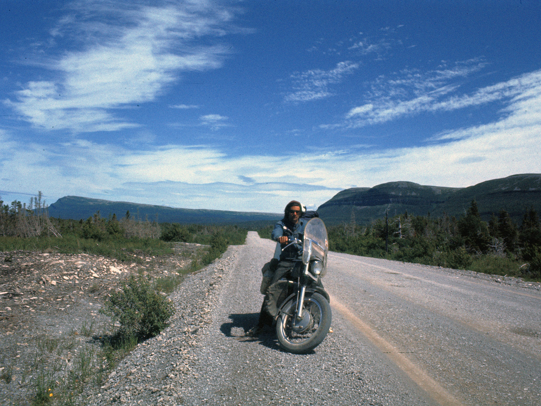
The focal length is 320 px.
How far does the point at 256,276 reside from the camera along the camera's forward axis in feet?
37.4

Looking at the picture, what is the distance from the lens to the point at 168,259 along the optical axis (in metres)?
21.4

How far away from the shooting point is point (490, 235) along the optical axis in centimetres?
4528

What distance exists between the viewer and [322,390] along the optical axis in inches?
127

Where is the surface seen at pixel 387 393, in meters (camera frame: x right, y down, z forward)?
(1.14, 1.87, 3.17)

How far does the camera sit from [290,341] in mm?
4363

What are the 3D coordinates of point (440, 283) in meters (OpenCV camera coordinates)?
(5.44, 2.58, 10.43)

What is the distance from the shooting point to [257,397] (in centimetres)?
310

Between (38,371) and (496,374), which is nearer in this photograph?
(496,374)

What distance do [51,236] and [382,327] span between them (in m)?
27.6

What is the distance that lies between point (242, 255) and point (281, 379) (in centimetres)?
1846

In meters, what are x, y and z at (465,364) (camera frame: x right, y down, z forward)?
(2.33, 1.94, 3.90)

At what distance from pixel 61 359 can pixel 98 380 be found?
7.70ft

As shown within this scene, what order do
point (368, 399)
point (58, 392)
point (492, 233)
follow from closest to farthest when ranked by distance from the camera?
point (368, 399)
point (58, 392)
point (492, 233)

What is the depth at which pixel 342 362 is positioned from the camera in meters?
3.87

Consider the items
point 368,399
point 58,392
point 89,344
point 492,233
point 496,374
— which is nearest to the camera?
point 368,399

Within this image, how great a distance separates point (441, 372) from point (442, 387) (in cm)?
38

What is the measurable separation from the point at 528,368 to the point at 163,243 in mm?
27558

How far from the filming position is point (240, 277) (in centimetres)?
1103

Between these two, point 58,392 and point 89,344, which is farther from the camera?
point 89,344

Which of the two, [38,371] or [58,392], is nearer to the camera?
[58,392]

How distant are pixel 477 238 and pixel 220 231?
115 ft

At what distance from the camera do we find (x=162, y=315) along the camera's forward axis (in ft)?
20.4
